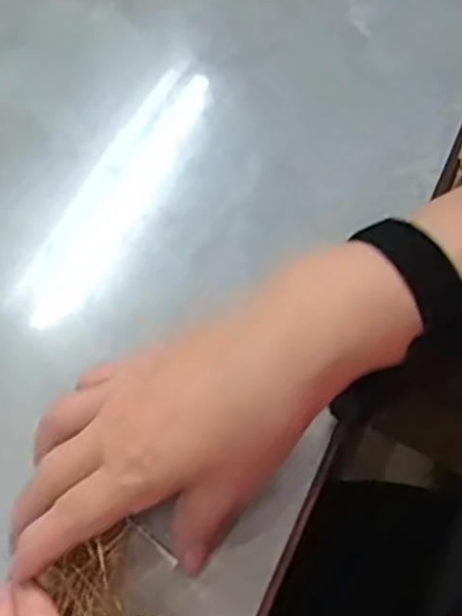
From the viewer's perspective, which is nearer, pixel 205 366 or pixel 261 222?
pixel 205 366

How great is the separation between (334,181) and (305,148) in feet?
0.09

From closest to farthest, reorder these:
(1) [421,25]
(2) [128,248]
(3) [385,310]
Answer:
(3) [385,310], (2) [128,248], (1) [421,25]

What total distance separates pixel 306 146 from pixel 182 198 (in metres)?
0.09

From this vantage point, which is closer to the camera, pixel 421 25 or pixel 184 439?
pixel 184 439

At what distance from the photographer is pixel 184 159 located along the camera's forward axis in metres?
0.47

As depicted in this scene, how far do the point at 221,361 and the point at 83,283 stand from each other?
159 mm

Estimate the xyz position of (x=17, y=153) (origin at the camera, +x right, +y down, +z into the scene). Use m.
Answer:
(-0.136, -0.098, 0.479)

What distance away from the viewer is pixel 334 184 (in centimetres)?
47.5

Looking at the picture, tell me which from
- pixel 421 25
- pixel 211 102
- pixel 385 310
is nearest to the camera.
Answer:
pixel 385 310

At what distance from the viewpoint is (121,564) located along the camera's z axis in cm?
35.3

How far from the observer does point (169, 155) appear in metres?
0.47

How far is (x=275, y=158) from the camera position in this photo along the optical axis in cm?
47.8

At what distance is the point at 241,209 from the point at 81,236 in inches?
3.82

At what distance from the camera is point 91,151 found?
1.574ft

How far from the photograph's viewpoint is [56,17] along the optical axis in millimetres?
539

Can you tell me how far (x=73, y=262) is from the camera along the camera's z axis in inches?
17.27

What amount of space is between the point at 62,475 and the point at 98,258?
151 millimetres

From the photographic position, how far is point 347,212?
47.0cm

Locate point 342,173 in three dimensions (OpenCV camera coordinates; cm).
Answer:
(6.9, -8.4, 47.8)

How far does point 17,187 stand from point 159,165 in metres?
0.09

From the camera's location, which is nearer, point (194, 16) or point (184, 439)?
point (184, 439)

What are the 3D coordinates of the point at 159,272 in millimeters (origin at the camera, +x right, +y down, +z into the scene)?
(-41, -21, 436)
